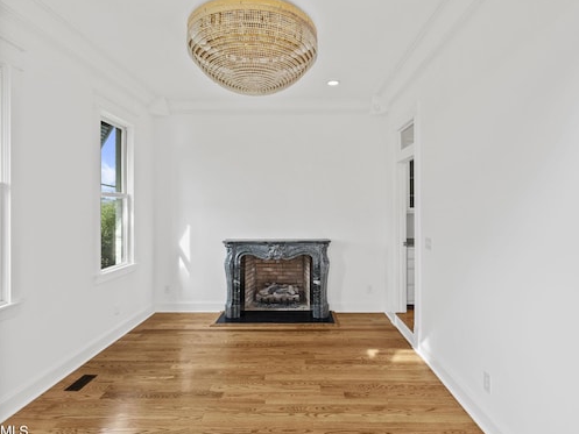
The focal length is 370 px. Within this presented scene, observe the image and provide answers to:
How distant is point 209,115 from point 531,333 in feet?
13.4

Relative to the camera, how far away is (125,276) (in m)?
4.00

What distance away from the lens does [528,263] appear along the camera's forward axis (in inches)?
69.8

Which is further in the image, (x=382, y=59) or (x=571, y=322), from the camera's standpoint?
(x=382, y=59)

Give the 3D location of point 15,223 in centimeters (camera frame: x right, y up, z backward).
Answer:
(-183, -4, -250)

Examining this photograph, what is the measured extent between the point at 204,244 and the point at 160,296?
85 cm

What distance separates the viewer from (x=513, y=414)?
6.30 ft

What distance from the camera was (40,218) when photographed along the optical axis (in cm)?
271

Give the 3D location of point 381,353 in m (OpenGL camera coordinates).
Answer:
(0.83, -1.23, -3.35)

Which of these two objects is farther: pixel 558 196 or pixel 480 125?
pixel 480 125

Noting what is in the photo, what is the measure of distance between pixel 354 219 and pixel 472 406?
8.63ft

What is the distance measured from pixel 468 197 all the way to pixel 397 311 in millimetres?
2391

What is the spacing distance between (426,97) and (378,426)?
250 centimetres

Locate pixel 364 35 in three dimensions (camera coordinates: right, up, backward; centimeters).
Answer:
(60, 146, -290)

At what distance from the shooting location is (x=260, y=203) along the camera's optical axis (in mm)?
4694

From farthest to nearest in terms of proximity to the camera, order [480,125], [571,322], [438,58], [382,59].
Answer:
[382,59] → [438,58] → [480,125] → [571,322]

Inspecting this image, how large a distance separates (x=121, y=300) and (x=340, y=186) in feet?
9.24

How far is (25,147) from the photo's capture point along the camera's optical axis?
2558 millimetres

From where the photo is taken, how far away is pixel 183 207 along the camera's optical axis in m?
4.70

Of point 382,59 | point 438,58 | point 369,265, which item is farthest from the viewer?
point 369,265

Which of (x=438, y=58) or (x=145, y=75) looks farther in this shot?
(x=145, y=75)

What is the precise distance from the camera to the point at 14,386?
96.3 inches

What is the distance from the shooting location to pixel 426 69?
3.04 m
